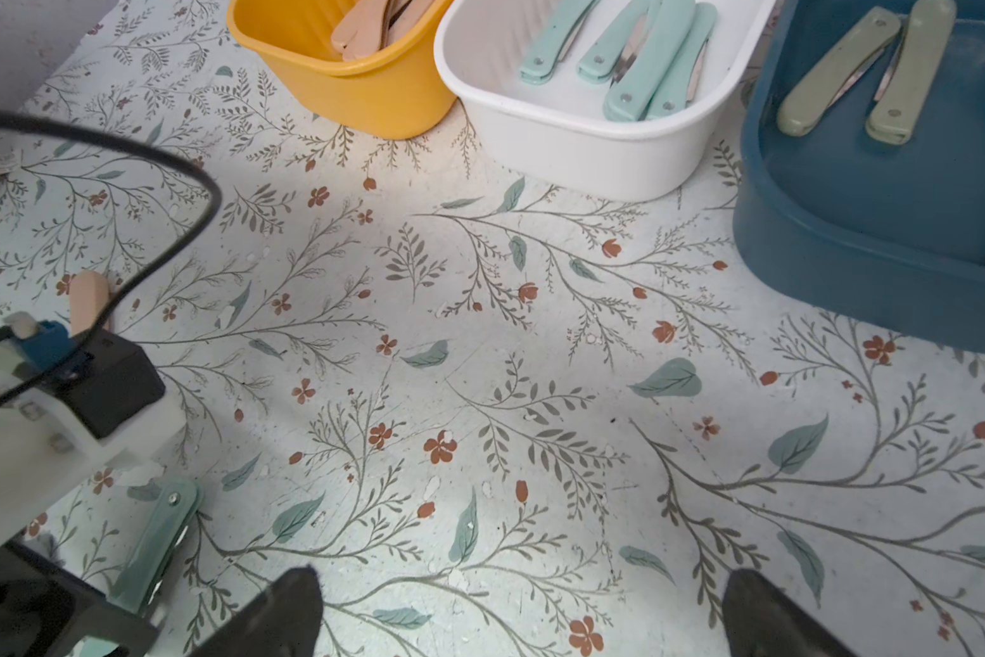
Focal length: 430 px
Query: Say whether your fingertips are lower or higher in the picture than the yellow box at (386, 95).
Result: lower
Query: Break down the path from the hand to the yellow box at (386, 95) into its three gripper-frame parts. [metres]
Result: left by 0.088, up by 0.103, forward by 0.242
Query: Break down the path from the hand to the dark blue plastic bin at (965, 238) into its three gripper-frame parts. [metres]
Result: right by 0.219, up by 0.041, forward by 0.152
